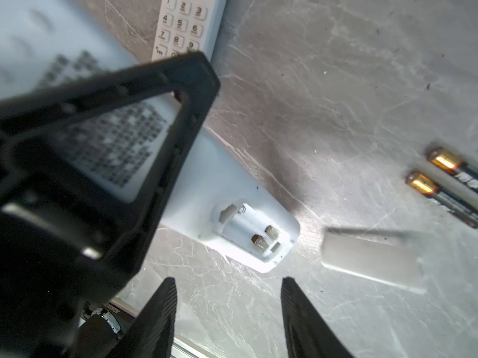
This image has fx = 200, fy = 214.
Would pulling the loaded battery @ <441, 197> toward the white remote control mean dragging it to the left in the image?

yes

Cropping slivers off the image's lower edge, which object is lost sooner, the loaded battery @ <441, 197> or the white remote control?

the loaded battery

To swap the loaded battery @ <441, 197> and the white remote control, which way should someone at the camera slide the loaded battery @ <441, 197>, left or right?

left

